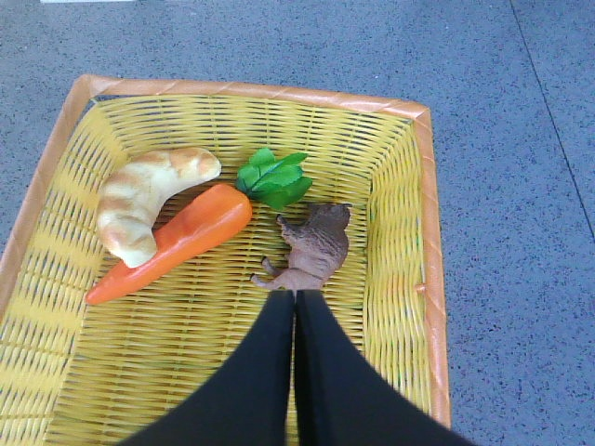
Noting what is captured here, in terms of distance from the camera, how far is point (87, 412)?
324 millimetres

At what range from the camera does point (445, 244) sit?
39.6 cm

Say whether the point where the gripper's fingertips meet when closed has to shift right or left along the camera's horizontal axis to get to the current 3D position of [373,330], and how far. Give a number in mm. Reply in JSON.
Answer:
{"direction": "right", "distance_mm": 57}

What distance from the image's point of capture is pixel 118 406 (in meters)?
0.327

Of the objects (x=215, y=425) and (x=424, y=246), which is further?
(x=424, y=246)

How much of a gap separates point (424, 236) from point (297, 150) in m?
0.135

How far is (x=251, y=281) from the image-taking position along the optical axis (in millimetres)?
363

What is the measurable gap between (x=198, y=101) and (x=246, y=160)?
0.064 meters

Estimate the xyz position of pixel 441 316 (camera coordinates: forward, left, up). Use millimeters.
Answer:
(304, -97, -69)

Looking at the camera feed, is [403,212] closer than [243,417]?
No

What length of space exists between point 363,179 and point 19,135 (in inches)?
12.30

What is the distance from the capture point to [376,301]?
35.5cm

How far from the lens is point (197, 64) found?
459mm

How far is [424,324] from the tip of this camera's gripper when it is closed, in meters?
0.212

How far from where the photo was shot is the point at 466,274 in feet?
1.266

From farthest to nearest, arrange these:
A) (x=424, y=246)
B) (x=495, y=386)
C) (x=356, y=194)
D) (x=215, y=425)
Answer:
1. (x=356, y=194)
2. (x=495, y=386)
3. (x=424, y=246)
4. (x=215, y=425)

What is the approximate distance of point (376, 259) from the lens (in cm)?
37.0

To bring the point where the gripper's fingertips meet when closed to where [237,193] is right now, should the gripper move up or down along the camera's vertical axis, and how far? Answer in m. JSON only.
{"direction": "up", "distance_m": 0.046}

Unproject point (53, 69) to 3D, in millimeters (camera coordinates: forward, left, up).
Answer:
(448, 234, 139)

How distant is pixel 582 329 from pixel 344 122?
10.03 inches

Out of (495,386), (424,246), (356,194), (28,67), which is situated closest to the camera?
(424,246)

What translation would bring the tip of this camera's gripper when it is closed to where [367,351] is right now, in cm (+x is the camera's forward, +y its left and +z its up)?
(23.2, -5.3, -7.4)

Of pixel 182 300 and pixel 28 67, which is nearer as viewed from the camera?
pixel 182 300

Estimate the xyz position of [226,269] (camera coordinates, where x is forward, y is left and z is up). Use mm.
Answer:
(371, 55, -47)

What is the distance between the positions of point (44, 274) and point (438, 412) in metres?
0.275

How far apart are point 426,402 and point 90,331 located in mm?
244

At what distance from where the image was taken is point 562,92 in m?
0.466
